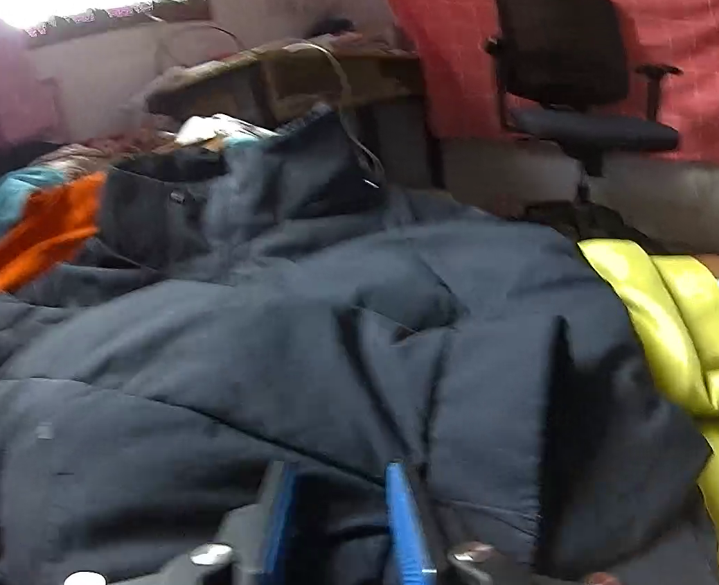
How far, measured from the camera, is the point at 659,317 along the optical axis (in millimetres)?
205

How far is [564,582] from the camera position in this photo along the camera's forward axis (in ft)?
0.201

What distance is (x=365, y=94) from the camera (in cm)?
114.0

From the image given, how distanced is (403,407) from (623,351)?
0.294 ft

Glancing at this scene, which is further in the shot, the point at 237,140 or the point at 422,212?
the point at 237,140

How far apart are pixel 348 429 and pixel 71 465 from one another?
10.1 centimetres

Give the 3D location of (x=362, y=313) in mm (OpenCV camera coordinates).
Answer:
(1, 9, 177)

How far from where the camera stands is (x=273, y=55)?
0.756 meters

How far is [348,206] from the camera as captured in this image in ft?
1.087

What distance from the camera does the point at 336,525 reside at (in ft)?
0.340

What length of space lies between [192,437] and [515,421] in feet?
0.326

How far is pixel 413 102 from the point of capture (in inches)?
61.18

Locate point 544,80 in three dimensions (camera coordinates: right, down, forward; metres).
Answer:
(0.612, -0.738, 1.213)

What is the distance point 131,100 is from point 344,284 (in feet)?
2.949

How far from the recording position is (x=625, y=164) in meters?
1.377

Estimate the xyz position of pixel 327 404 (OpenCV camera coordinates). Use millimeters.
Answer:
(-10, 36, 135)

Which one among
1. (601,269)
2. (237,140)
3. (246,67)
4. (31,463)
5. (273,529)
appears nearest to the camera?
(273,529)

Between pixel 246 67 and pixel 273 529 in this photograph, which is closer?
pixel 273 529

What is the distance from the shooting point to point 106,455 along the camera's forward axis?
118 mm

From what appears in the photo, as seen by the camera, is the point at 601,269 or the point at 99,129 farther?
the point at 99,129

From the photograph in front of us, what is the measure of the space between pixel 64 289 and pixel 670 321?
48.8cm

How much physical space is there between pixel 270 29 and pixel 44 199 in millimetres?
1131

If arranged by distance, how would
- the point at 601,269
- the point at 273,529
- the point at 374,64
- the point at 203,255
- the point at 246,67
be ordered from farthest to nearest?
the point at 374,64 > the point at 246,67 > the point at 203,255 > the point at 601,269 > the point at 273,529
